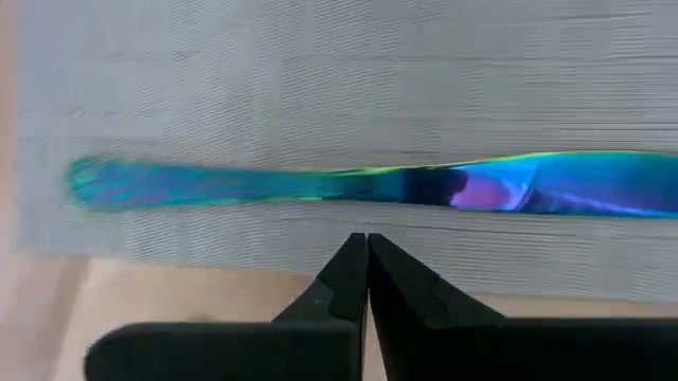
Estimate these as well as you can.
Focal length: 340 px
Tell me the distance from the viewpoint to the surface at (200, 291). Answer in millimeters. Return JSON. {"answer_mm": 123}
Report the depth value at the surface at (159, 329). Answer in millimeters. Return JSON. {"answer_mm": 34}
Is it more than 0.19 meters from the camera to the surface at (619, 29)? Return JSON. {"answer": false}
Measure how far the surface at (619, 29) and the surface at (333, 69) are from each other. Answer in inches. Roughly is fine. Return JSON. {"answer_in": 4}
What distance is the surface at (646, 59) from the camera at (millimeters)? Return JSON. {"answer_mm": 104}
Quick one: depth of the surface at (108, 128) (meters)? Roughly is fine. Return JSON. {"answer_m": 0.13}
